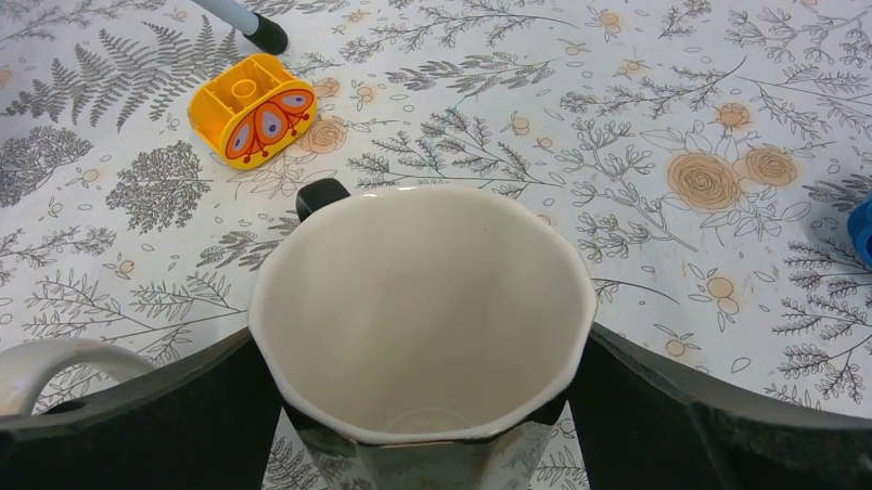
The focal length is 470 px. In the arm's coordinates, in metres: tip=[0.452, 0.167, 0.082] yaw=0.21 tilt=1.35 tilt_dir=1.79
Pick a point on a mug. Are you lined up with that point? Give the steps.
Mug: at (422, 309)
Where the gripper would land if lowered vertically: (422, 323)
Gap right in the image ≈ 0.000 m
Gap up in the image ≈ 0.004 m
Image right, in the arm's axes = (cos(yaw), sin(yaw)) = (cos(0.21), sin(0.21)) = (0.978, 0.208)
Image up, in the arm's axes = (-sin(yaw), cos(yaw)) = (-0.208, 0.978)
Move = gap right × image right + gap up × image up = 0.000 × (0.978, 0.208) + 0.004 × (-0.208, 0.978) = (-0.001, 0.004) m
Target = tip + move = (0.452, 0.167) + (-0.001, 0.004) = (0.451, 0.171) m
Distance to move = √((-0.001)² + 0.004²) = 0.004 m
Lined up (within 0.02 m)? 0.004 < 0.02, so yes
